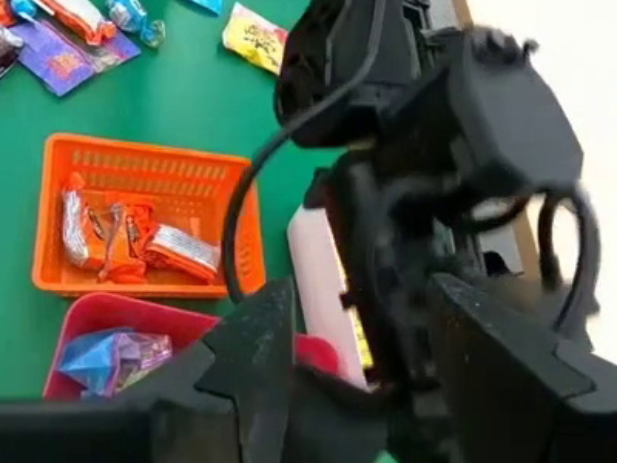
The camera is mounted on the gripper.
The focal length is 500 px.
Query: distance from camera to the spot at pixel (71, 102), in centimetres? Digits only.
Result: 42.1
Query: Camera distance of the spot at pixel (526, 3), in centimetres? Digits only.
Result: 83.4
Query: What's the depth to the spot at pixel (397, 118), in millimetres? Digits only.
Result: 224
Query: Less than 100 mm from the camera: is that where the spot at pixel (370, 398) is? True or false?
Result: false
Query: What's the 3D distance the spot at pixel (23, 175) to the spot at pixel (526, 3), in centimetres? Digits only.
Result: 81.7
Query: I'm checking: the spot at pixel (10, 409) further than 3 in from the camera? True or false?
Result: false
